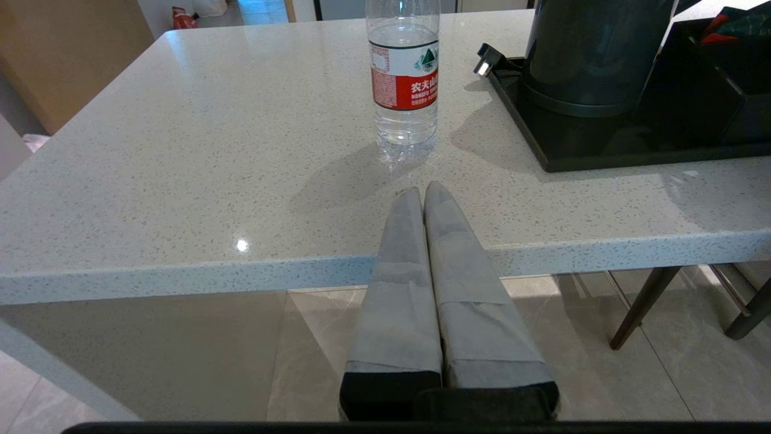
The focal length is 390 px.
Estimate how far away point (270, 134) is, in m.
0.461
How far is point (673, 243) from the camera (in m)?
0.326
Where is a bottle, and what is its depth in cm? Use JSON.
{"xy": [402, 20], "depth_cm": 31.7}
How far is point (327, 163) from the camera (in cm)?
41.4
